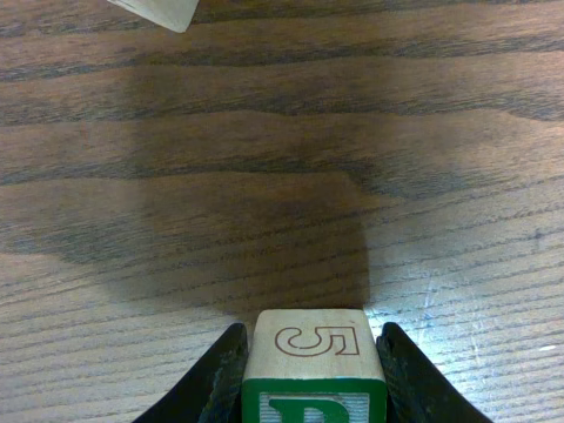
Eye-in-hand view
Report the depth value at point (58,283). I need it in centimeters.

10.6 centimeters

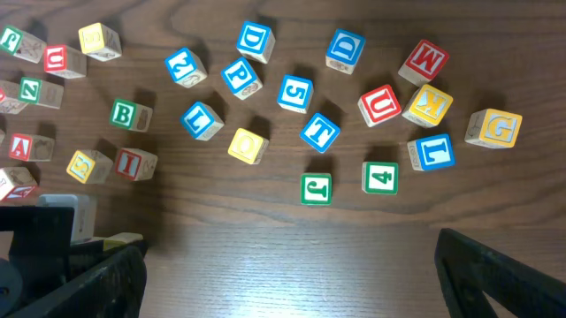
Report the depth value at point (390,72). I need it in centimeters.

30.5 centimeters

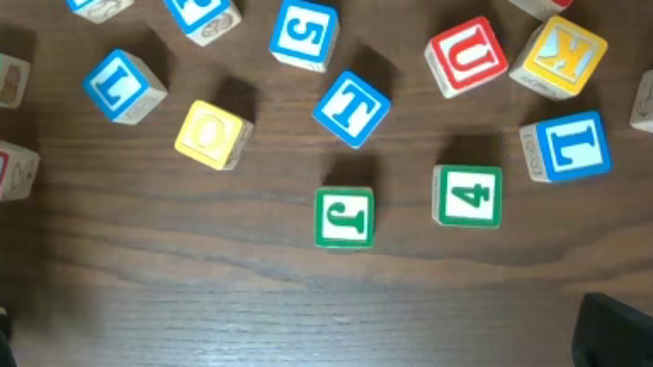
Report the depth value at point (216,354). I need it in centimeters.

32.7 centimeters

